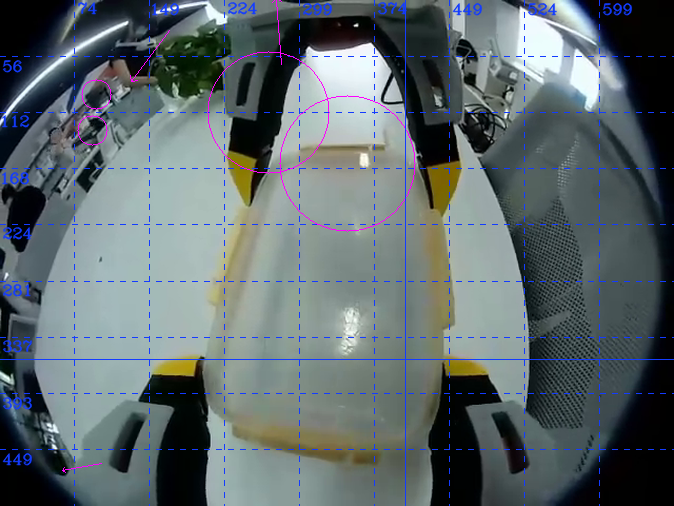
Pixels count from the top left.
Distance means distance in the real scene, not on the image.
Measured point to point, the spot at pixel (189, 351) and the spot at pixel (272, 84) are 22.3 cm apart.
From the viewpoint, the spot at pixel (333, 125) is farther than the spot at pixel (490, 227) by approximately 11.4 cm.
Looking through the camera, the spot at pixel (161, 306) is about 19.2 cm away.
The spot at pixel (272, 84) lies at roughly 9.4 cm from the camera.
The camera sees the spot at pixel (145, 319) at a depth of 18.7 cm.
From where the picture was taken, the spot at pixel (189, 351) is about 16.5 cm away.
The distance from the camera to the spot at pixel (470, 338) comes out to 13.9 cm.
